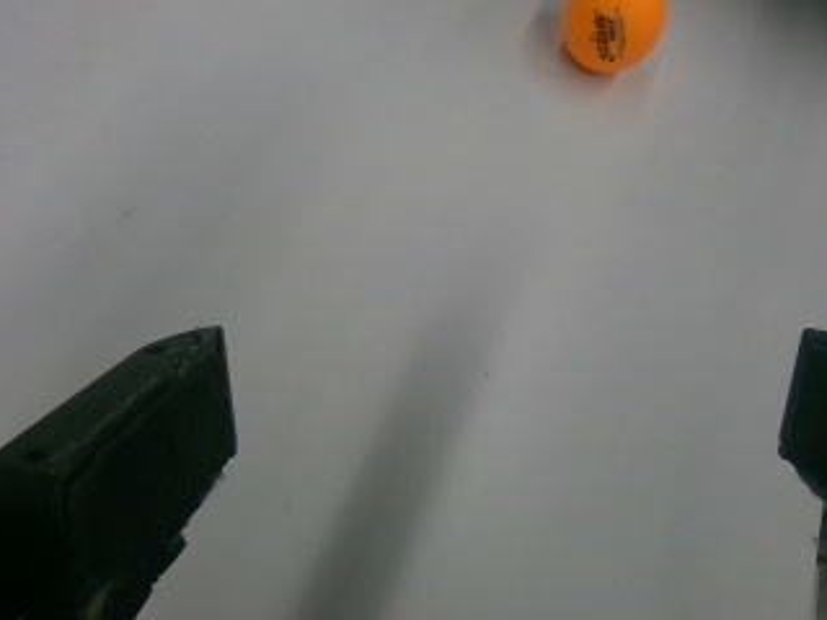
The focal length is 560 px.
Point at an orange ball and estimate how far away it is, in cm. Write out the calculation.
Location: (611, 40)
Edge pixels: (564, 36), (657, 36)
Size in pixels = 657 − 564 = 93 px
True size ≈ 3.5 cm
Depth = focal length × true size ÷ size in pixels = 560 × 3.5 ÷ 93 = 21.1 cm
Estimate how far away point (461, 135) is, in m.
0.22
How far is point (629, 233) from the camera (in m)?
0.22
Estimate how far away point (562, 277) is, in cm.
20.7
